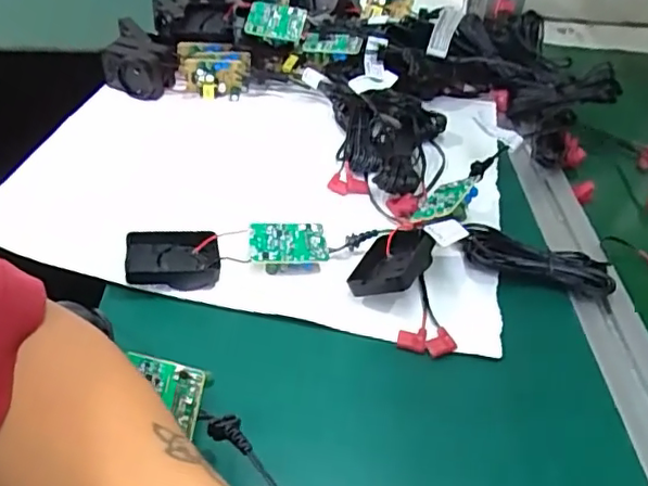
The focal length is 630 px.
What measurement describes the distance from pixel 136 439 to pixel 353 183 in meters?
0.29

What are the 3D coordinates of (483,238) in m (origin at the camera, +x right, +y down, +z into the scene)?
(0.105, -0.003, 0.419)

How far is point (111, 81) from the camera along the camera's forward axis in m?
0.59

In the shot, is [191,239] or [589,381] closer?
[589,381]

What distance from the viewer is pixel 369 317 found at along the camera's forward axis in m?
0.39

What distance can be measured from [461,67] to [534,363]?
0.30m

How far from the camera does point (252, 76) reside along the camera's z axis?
1.998ft

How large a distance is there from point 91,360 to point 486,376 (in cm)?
21.3

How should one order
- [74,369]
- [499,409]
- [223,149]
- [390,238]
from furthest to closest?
1. [223,149]
2. [390,238]
3. [499,409]
4. [74,369]

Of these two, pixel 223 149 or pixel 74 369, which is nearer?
pixel 74 369

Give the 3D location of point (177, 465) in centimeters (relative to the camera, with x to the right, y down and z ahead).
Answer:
(-5.2, 7.9, 22.0)

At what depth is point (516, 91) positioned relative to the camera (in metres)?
0.57

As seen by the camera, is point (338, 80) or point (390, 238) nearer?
point (390, 238)

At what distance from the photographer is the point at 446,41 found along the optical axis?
0.57 m

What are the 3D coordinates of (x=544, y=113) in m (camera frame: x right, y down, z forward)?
(0.196, -0.116, 0.570)

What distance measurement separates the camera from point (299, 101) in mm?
600

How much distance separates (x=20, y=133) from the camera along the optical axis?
1.05 metres

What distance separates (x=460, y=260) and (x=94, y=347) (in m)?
0.25

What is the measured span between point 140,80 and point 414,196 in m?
0.28

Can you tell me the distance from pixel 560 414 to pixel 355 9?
1.669ft

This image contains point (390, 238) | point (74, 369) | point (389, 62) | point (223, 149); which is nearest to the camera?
point (74, 369)

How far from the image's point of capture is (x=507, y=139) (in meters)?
0.49

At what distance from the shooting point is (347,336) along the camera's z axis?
375mm
